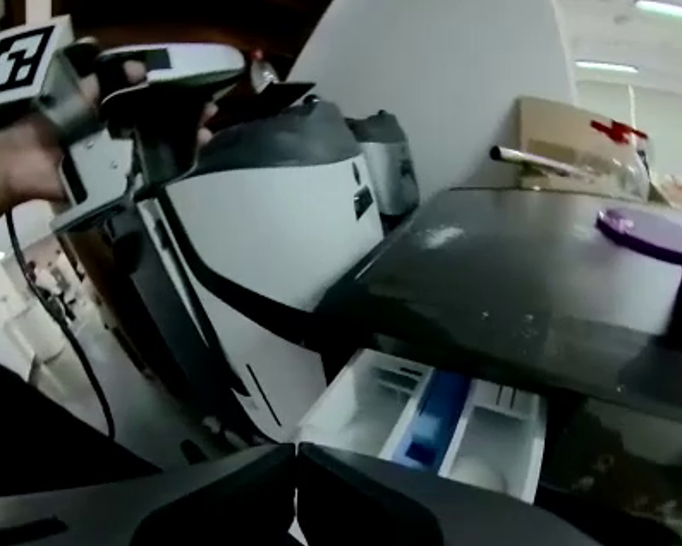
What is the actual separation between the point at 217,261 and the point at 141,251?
23.1cm

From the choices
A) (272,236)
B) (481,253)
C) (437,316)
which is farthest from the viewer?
(272,236)

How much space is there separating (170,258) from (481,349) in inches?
22.49

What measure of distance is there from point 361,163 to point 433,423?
1.951ft

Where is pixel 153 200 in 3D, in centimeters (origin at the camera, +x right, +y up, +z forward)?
(-35.4, 15.6, 42.8)

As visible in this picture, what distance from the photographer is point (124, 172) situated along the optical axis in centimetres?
13.0

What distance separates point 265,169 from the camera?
1.275ft

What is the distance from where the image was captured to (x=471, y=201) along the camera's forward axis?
1.562 ft

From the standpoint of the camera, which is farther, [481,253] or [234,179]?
[234,179]

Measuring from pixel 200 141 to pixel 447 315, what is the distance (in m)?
0.248

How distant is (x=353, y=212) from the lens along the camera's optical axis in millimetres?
539

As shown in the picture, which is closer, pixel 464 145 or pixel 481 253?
pixel 481 253

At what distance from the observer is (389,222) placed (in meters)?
1.079

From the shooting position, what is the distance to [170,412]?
49.96 inches

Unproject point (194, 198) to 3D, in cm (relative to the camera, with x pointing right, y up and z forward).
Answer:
(-24.4, 13.7, 40.4)

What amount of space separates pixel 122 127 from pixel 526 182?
85.7cm

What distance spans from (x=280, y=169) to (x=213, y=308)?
0.319 m

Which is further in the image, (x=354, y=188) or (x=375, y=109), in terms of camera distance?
(x=375, y=109)

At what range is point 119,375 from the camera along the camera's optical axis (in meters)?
1.543

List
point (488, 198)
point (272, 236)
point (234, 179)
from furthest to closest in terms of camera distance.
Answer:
point (488, 198) → point (272, 236) → point (234, 179)

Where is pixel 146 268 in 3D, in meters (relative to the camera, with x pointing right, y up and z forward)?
(-0.463, 0.026, 0.526)

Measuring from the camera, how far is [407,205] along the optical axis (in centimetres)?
113.1

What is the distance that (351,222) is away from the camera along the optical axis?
533mm
